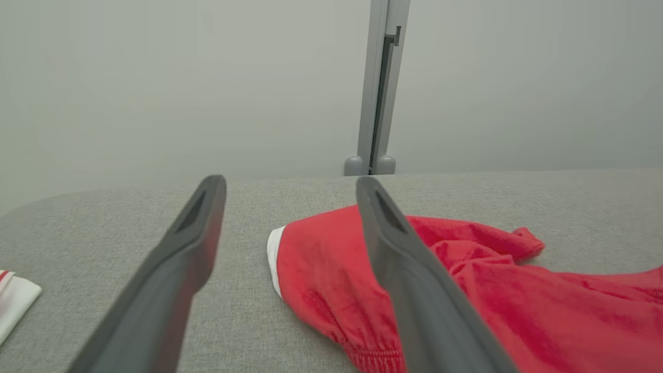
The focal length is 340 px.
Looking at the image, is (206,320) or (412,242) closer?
(412,242)

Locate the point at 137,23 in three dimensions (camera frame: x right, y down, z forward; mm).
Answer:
(-340, -286, 542)

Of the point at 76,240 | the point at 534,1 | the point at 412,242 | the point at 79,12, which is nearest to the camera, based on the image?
the point at 412,242

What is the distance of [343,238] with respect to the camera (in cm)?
23.5

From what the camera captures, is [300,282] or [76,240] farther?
[76,240]

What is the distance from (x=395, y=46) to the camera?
62.4 centimetres

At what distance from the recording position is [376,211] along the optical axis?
9.1 centimetres

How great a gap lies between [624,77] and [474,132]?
1.032ft

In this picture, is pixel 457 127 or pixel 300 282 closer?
pixel 300 282

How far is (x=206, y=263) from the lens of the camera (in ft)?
0.26

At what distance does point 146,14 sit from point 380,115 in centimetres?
47.5

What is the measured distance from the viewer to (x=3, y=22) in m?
0.51

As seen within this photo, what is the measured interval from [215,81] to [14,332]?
0.50 meters

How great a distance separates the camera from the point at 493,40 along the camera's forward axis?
2.083 feet

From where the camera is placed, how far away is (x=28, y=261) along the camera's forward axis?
0.917 ft

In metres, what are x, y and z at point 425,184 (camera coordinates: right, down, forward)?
(0.110, -0.003, 0.412)

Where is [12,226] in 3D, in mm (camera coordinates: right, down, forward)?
(-345, 46, 331)

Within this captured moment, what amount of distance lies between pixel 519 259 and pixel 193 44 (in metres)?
0.58

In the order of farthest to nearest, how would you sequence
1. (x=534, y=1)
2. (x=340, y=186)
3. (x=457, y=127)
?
(x=457, y=127), (x=534, y=1), (x=340, y=186)

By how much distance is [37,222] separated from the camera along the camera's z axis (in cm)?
33.6

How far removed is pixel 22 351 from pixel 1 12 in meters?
0.63

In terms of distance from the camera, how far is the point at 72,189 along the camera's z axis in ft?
2.29

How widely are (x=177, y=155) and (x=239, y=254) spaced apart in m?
0.48
